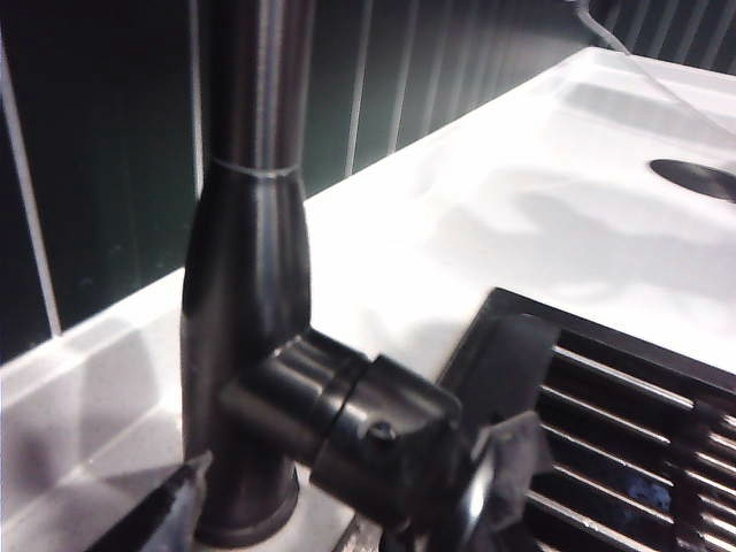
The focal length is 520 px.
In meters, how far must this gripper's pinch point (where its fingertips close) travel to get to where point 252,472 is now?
0.10

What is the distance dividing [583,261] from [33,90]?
0.41 m

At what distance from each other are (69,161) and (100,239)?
0.110 ft

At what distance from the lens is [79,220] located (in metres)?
0.19

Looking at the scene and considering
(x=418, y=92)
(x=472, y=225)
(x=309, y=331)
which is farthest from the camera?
(x=472, y=225)

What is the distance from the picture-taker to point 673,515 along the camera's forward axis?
319mm

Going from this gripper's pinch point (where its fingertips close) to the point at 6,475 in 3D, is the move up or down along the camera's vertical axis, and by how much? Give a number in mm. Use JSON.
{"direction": "down", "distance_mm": 30}

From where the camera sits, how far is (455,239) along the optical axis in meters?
0.46

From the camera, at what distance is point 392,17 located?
0.36 meters

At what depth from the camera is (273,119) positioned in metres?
0.13

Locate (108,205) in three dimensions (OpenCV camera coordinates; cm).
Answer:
(-10.1, -2.7, 19.7)

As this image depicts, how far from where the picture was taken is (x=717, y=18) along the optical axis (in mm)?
1555

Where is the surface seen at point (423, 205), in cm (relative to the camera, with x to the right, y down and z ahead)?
(4.5, -7.1, 51.1)

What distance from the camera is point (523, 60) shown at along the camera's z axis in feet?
2.63

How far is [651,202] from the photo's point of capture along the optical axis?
0.62 m

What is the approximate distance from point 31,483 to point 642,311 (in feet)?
1.28

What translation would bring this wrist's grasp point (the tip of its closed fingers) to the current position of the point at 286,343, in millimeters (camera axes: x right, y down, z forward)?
(-18, -18, 64)

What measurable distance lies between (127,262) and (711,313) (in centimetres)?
41.6

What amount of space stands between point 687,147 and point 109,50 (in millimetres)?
946

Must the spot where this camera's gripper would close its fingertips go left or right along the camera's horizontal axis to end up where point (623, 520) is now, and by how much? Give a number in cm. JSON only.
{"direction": "right", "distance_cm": 15.7}

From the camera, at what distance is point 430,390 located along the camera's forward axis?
0.16m

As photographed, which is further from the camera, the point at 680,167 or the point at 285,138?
the point at 680,167

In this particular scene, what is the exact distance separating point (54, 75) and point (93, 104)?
0.02m

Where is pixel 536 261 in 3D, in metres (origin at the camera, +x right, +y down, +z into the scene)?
(0.135, -0.013, 0.444)

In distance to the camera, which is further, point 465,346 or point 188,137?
point 465,346

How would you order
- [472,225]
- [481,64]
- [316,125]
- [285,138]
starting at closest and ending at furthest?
[285,138]
[316,125]
[472,225]
[481,64]

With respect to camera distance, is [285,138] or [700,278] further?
[700,278]
